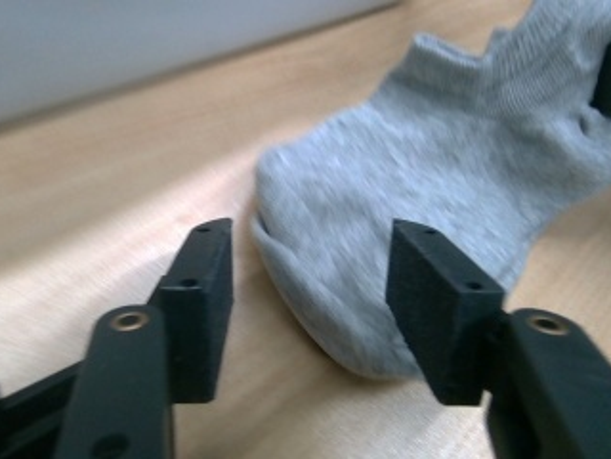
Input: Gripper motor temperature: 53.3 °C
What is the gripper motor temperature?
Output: The gripper motor temperature is 53.3 °C.
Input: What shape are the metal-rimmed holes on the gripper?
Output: Round
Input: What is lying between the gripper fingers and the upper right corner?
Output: It is a grey fabric item that looks like a sock.
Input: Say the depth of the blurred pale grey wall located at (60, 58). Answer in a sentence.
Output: It's roughly 11.0 cm from the lens.
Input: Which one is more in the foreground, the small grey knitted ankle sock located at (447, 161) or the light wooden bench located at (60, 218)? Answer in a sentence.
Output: I'd say the light wooden bench.
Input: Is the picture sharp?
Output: No, the picture is rather soft and blurry, especially in the background.
